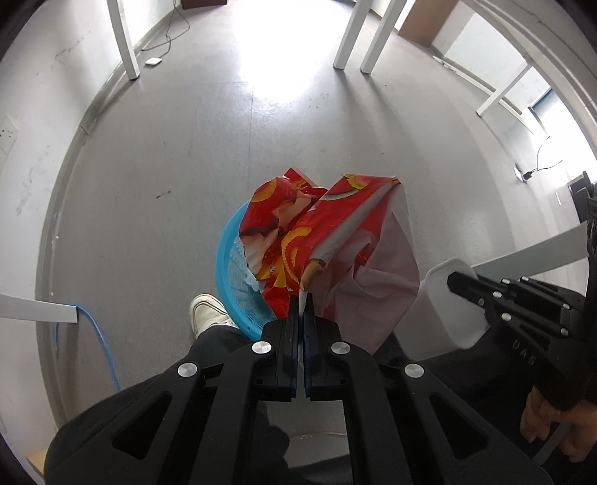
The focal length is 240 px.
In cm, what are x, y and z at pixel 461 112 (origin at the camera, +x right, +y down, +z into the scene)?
(99.9, -80.3, 103.3)

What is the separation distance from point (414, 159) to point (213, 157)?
0.703 metres

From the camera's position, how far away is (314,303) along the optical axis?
11.9 centimetres

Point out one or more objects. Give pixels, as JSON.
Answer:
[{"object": "round blue plastic mesh basket", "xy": [235, 275]}]

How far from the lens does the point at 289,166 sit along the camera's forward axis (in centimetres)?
66.0

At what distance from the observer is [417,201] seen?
2.340 feet

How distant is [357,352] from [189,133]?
0.776m

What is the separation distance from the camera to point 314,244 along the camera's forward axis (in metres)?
0.111

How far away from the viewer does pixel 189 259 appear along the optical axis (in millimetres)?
533

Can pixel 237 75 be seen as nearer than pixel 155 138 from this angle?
No

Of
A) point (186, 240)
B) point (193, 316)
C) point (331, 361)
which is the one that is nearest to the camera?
point (331, 361)

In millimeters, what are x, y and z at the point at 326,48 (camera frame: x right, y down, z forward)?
(149, -1051, 949)

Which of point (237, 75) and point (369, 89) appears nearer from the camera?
point (237, 75)

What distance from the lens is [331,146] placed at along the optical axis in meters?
0.713

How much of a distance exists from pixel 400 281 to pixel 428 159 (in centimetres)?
89.6

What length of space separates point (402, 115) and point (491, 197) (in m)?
0.579

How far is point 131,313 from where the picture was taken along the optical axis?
46.2 centimetres

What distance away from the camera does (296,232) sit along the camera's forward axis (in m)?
0.125
